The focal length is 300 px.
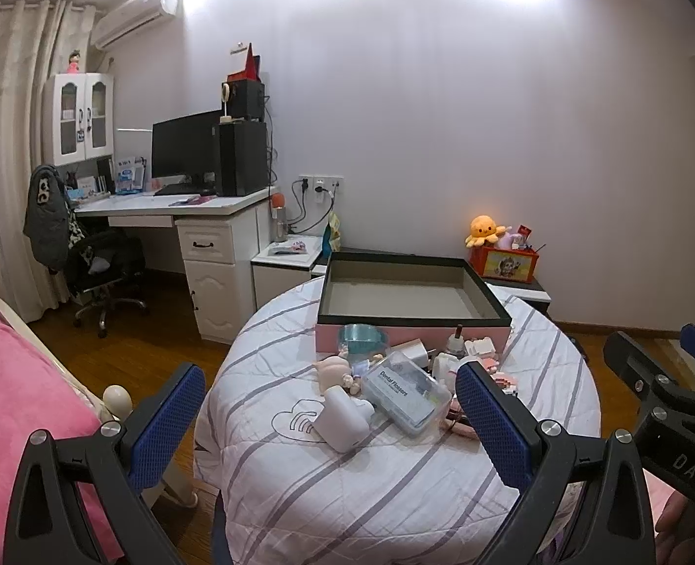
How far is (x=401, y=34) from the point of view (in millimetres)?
1140

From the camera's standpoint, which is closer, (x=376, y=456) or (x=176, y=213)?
(x=376, y=456)

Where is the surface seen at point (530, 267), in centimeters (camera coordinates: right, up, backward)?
(92.8, 7.2, -132.2)

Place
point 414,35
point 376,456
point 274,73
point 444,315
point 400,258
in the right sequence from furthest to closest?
point 274,73 → point 414,35 → point 400,258 → point 444,315 → point 376,456

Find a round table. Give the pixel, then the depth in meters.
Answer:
(359, 484), 0.229 meters

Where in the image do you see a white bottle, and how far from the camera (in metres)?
[342, 420], 0.257 metres

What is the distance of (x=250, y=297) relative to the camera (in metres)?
1.430

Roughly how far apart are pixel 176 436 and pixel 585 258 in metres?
2.050

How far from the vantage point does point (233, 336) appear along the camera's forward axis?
4.709ft

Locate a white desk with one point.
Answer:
(178, 209)

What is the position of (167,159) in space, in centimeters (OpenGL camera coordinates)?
(-106.6, 73.6, -145.7)

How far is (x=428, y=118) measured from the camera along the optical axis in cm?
131.8

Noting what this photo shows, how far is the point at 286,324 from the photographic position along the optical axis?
1.490 feet

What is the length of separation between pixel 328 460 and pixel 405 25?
1745 millimetres

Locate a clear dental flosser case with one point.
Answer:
[406, 393]

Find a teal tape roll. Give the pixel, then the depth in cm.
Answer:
[362, 337], 36.5 cm

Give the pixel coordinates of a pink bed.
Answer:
(1,396)

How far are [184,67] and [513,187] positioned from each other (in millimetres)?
2100

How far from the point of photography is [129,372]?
3.795ft

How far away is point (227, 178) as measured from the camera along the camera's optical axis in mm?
1283

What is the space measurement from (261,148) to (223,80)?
570mm

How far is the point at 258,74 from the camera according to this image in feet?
4.041

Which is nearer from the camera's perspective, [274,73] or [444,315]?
[444,315]
